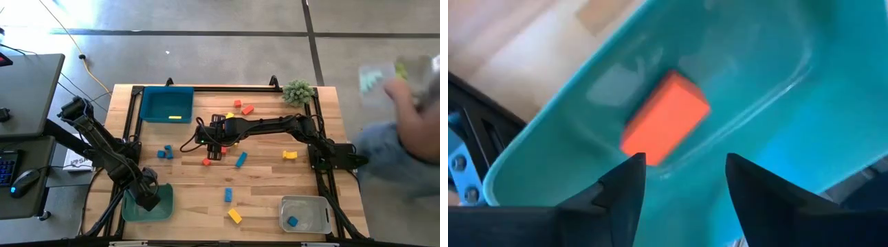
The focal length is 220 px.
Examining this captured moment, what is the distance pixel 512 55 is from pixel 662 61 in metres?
0.10

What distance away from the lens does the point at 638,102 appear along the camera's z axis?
0.556 ft

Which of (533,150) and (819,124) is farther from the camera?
(819,124)

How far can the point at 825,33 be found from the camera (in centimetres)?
14.9

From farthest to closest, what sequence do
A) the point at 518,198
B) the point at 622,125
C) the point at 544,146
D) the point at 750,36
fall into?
the point at 622,125 > the point at 750,36 > the point at 544,146 > the point at 518,198

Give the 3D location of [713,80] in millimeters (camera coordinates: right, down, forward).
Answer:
(34, -35, 171)

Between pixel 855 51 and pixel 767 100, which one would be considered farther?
pixel 767 100

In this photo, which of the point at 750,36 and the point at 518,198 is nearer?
the point at 518,198

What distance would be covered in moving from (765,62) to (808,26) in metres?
0.04

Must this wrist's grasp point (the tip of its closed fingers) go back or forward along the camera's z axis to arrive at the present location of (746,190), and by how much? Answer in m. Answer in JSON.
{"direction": "back", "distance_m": 0.026}

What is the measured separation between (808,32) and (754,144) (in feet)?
0.30

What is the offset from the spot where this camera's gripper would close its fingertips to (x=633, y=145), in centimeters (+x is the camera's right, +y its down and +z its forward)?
(-3.4, -0.6, 3.9)

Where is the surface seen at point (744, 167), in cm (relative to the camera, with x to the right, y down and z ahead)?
(3.0, 1.6, 8.8)

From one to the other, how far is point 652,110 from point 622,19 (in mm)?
61

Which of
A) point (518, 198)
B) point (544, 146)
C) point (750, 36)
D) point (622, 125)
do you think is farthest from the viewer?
point (622, 125)

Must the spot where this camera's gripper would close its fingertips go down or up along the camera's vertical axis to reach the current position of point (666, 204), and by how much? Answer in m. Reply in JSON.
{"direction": "down", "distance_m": 0.052}

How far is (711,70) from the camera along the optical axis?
0.17m

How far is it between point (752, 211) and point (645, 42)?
0.388 feet

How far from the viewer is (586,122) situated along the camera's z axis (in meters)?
0.17

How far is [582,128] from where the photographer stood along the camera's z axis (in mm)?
169

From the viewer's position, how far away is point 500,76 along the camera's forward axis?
14.6 cm

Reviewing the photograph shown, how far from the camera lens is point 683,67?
0.16 meters

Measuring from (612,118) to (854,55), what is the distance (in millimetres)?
169

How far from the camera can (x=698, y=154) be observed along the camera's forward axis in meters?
0.20

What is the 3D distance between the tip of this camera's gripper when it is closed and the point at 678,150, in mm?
93

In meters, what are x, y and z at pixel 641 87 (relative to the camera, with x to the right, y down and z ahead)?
(-0.021, -0.029, 0.164)

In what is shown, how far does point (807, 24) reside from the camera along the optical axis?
0.15 metres
